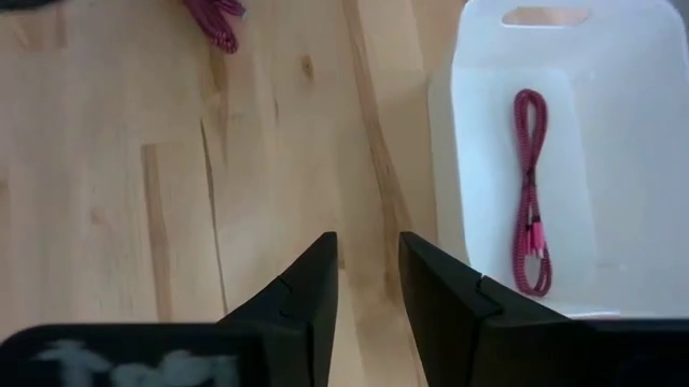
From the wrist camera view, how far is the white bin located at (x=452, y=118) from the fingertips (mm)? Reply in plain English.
Right now, the white bin located at (x=452, y=118) is 139 mm from the gripper tips.

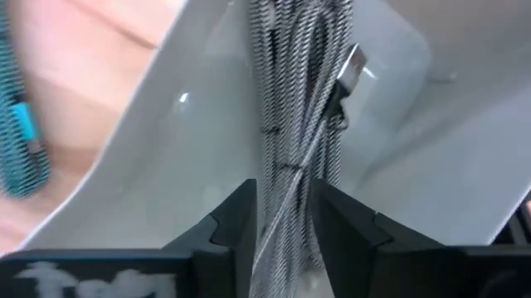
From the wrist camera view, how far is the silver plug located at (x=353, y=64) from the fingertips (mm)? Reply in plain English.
Right now, the silver plug located at (x=353, y=64) is 75 mm from the gripper tips.

